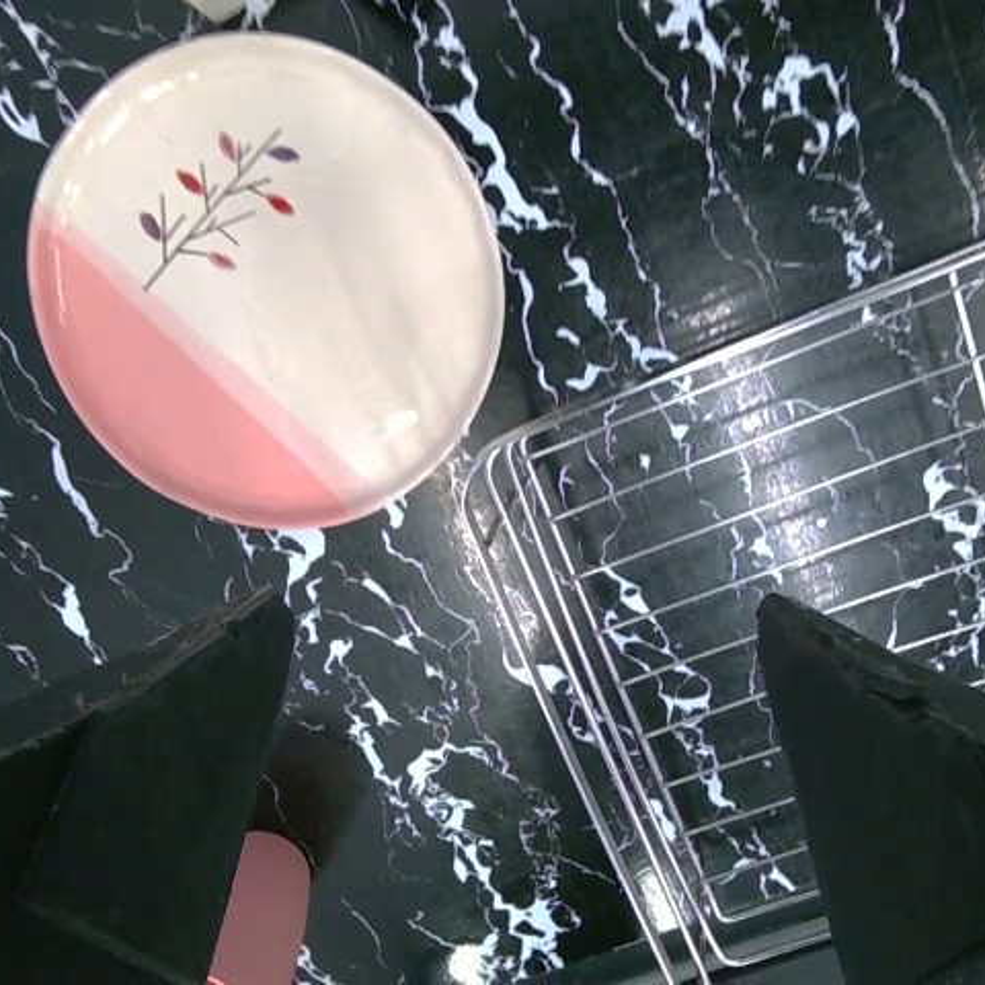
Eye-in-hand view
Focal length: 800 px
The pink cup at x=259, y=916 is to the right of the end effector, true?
Nope
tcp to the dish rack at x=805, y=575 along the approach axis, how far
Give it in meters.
0.144m from the fingertips.
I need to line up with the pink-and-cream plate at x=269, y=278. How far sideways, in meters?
From here, 0.118m left.
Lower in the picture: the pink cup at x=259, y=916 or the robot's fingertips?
The pink cup at x=259, y=916 is lower in the picture.
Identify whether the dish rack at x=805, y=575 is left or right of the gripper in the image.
I'd say right.
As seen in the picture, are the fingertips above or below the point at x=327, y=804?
In the picture, the fingertips are above the point at x=327, y=804.
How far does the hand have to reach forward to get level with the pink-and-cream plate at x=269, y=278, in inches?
Around 8.7in to go.
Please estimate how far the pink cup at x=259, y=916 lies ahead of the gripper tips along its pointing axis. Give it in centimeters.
Approximately 0.6cm.
